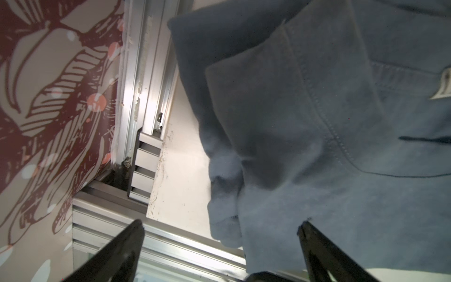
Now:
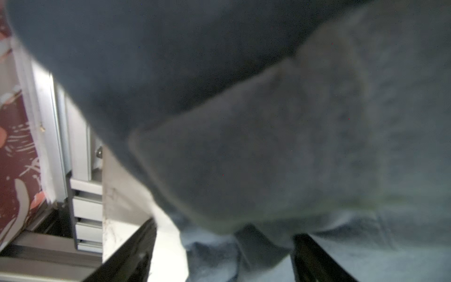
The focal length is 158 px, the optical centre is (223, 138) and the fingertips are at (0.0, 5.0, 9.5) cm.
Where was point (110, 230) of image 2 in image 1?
[162, 167]
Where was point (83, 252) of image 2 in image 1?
[133, 200]
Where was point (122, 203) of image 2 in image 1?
[174, 143]
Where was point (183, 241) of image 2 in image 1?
[210, 171]
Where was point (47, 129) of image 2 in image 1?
[125, 105]
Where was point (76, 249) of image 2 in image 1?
[128, 196]
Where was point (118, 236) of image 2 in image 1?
[165, 172]
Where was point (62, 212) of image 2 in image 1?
[117, 174]
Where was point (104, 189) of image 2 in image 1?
[166, 131]
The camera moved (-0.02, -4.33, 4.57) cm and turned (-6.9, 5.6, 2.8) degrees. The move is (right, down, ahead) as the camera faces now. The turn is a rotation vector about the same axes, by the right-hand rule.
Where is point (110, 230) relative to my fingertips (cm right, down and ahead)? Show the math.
Match in image 1: (162, 167)
Lens distortion: small
Corrected for the turn = (162, 167) rotated by (6.9, -5.6, -2.8) degrees = (146, 152)
Disparity in y = 152 - 230 = -78 px
Pixels from centre = 152 - 138 = 14 px
Depth = (focal length × move down - pixels from centre × move ahead) / disparity = (158 × (-4.33) - 14 × 4.57) / (-78) = (-684.14 - 63.98) / (-78) = -748.12 / (-78) = 9.6 cm
Right of the camera ≈ -6.9 cm
Down from the camera ≈ 5.2 cm
From the fingertips = (right, down, depth) - fingertips = (-6.9, 5.2, 9.6) - (0.0, 5.0, 9.5) = (-6.9, 0.2, 0.1) cm
Between the fingers? no
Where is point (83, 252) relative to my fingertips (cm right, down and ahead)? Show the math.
Match in image 1: (133, 200)
Lens distortion: small
Corrected for the turn = (133, 200) rotated by (6.9, -5.6, -2.8) degrees = (118, 187)
Disparity in y = 187 - 252 = -65 px
Pixels from centre = 187 - 138 = 49 px
Depth = (focal length × move down - pixels from centre × move ahead) / disparity = (158 × (-4.33) - 49 × 4.57) / (-65) = (-684.14 - 223.93) / (-65) = -908.07 / (-65) = 14.0 cm
Right of the camera ≈ -12.4 cm
Down from the camera ≈ 9.5 cm
From the fingertips = (right, down, depth) - fingertips = (-12.4, 9.5, 14.0) - (0.0, 5.0, 9.5) = (-12.4, 4.5, 4.5) cm
Between the fingers? no
